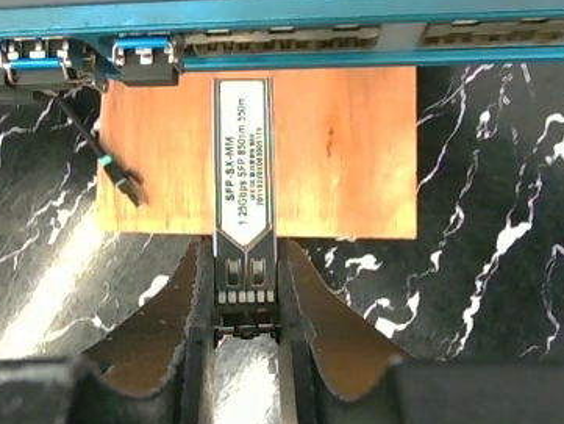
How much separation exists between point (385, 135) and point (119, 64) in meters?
0.311

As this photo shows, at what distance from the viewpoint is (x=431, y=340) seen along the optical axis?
42.9 cm

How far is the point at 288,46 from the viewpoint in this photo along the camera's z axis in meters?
0.144

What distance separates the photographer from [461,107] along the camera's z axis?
434 millimetres

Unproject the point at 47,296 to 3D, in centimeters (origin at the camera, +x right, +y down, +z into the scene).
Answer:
(-16.8, 6.0, 43.6)

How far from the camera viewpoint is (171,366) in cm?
7.7

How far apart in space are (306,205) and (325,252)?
0.121 feet

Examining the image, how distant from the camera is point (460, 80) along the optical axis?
43.5cm

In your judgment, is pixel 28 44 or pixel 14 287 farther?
pixel 14 287

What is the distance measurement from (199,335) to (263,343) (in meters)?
0.350

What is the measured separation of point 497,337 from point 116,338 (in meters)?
0.386

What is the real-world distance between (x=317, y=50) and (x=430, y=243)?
0.305 meters

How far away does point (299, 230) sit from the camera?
42.1 centimetres

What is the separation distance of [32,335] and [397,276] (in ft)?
0.861

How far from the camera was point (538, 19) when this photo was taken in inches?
5.18

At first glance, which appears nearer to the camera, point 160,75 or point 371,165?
point 160,75

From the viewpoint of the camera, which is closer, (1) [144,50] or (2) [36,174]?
(1) [144,50]

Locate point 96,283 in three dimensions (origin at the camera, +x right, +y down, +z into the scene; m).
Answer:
(-0.133, 0.051, 0.435)

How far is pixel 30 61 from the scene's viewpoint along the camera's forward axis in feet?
0.415

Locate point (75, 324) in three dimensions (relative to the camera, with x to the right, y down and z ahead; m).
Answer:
(-0.147, 0.080, 0.435)

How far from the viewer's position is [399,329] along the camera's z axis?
42.9 centimetres
